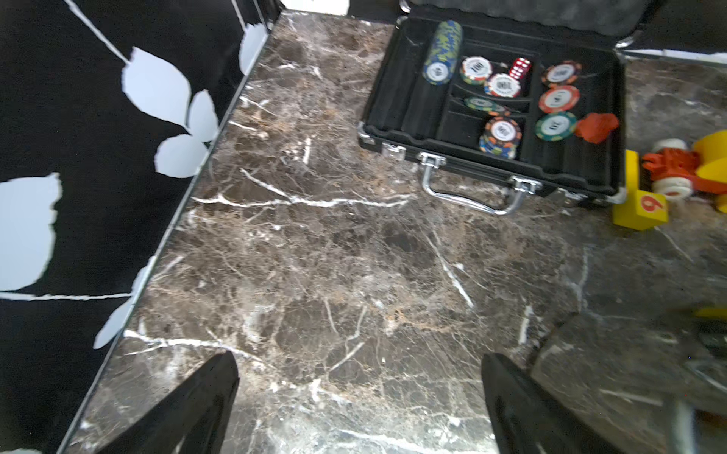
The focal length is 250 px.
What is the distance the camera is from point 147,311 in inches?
11.52

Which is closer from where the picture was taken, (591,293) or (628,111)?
(591,293)

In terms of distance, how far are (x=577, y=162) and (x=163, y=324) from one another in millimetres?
503

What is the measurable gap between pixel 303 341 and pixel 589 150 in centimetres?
38.5

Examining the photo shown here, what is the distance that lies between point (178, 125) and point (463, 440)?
48.6 centimetres

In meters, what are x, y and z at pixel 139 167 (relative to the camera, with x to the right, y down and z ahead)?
(-0.274, -0.061, 0.319)

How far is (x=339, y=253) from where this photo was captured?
29.9 cm

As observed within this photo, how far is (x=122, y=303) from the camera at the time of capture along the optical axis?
1.096 feet

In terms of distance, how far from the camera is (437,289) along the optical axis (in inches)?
10.98

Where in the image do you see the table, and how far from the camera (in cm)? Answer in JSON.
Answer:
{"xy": [334, 255], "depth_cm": 29.8}

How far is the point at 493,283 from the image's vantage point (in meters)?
0.277

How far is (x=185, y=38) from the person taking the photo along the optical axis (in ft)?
1.121

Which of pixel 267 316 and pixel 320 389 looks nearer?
pixel 320 389

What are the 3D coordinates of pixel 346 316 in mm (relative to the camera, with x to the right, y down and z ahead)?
(-12, 98, 276)

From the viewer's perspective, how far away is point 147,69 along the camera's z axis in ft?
1.000

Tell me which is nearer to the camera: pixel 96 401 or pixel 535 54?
pixel 96 401

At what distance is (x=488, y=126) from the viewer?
1.013 ft

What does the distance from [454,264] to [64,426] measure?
486 millimetres
